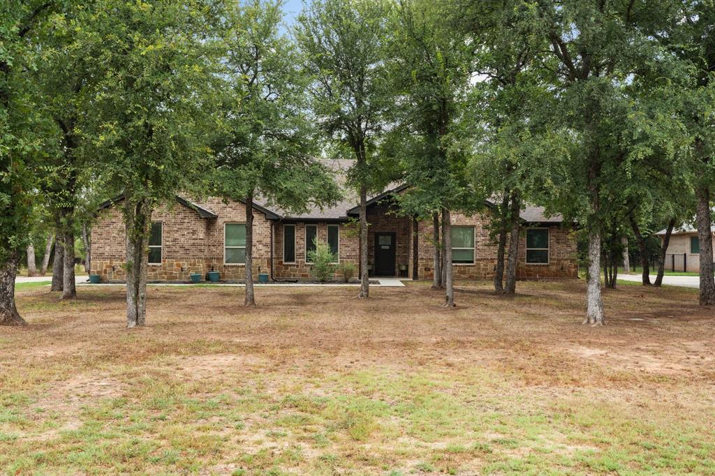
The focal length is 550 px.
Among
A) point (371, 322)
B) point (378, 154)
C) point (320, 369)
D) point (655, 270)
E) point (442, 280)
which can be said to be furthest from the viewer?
point (655, 270)

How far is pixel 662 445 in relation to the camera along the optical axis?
4797 mm

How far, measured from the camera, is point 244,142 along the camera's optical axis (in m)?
14.7

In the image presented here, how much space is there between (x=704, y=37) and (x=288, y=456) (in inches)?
655

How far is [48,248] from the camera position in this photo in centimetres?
3356

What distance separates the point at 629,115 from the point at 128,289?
10603 millimetres

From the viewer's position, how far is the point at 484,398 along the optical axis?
6230 millimetres

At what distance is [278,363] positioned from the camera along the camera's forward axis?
805cm

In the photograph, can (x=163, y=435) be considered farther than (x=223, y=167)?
No

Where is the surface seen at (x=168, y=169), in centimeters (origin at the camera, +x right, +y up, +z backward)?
(-373, 136, -1088)

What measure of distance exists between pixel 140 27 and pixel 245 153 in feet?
15.7

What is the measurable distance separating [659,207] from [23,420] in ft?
38.4

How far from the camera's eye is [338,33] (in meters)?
16.6

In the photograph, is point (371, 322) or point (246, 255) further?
point (246, 255)

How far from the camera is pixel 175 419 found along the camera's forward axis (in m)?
5.39

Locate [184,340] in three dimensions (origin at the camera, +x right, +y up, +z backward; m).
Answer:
(-3.10, -1.84, -9.86)

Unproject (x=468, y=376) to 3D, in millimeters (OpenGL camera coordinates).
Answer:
(1458, -1826, -7250)

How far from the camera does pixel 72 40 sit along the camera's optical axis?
11031 mm

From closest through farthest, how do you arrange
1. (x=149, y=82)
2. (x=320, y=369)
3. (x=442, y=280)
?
(x=320, y=369) < (x=149, y=82) < (x=442, y=280)

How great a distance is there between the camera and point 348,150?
60.0ft

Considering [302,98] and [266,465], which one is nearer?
[266,465]

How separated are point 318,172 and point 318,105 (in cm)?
189

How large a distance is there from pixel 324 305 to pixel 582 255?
12357 mm
